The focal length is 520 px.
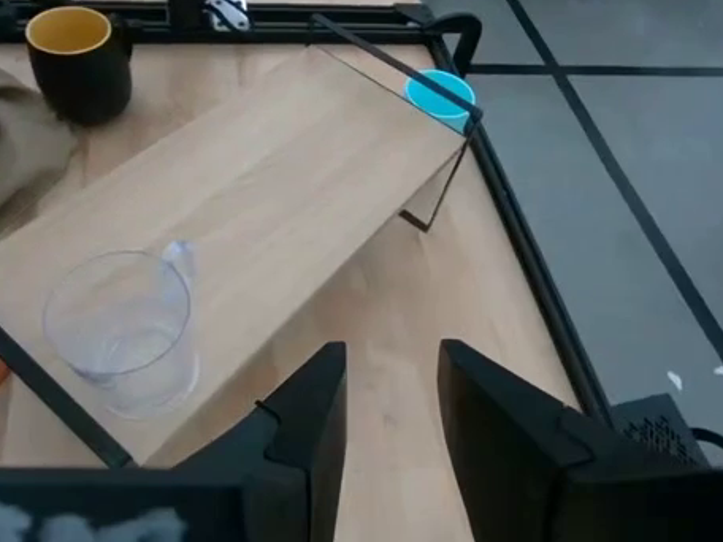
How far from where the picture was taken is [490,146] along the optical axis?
692 millimetres

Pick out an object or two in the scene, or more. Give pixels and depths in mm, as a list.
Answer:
- dark mug (78, 57): 538 mm

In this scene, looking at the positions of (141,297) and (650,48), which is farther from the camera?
(650,48)

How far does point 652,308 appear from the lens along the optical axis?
1.667m

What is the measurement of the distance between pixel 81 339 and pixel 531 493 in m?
0.332

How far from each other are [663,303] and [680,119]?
1.059 metres

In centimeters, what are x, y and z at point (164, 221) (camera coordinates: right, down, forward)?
(-15.5, -3.9, 39.5)

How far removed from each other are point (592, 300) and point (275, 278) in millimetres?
1488

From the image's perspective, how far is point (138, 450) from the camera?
0.303 meters

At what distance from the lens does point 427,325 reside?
1.818ft

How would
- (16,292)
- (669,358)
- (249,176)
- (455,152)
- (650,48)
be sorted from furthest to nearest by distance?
1. (650,48)
2. (669,358)
3. (455,152)
4. (249,176)
5. (16,292)

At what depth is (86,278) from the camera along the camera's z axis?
350 mm

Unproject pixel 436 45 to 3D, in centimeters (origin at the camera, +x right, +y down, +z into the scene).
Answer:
(11.6, -35.3, 80.6)

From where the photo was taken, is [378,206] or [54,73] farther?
[54,73]

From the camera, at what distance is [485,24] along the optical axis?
251.4 cm

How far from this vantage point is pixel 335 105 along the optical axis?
0.501 metres

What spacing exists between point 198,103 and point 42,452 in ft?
1.512

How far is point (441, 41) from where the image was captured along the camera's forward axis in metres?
0.811
